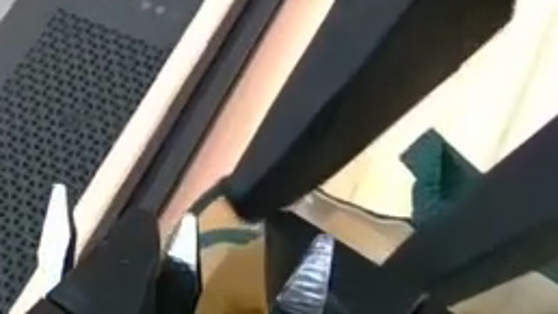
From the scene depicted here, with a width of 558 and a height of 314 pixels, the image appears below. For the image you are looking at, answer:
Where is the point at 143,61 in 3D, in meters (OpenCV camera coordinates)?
(-0.113, -0.079, 0.571)

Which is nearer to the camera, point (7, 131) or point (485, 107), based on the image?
point (485, 107)

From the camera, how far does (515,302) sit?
0.550ft

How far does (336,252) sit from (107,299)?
3.1 centimetres

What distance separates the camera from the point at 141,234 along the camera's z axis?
0.308 feet

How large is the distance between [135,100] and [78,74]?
0.057 meters

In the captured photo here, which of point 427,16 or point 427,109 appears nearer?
point 427,16

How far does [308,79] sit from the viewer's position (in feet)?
0.360

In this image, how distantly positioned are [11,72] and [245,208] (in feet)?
1.679

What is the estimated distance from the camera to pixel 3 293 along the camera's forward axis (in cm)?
48.5

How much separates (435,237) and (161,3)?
535 mm

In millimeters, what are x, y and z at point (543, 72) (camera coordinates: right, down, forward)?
(132, -44, 383)

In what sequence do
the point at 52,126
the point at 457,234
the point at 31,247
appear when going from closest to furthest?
the point at 457,234 < the point at 31,247 < the point at 52,126

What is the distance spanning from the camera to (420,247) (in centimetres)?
9.8

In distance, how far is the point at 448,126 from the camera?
36.8cm

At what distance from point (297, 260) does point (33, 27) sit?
0.555m

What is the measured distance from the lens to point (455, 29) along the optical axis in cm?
12.7

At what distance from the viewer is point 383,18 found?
0.109m

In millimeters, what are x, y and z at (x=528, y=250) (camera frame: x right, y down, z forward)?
(32, 12, 98)

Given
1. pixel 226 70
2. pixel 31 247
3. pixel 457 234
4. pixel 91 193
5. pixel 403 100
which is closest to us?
pixel 457 234

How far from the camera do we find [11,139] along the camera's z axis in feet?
1.761

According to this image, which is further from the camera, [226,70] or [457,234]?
[226,70]
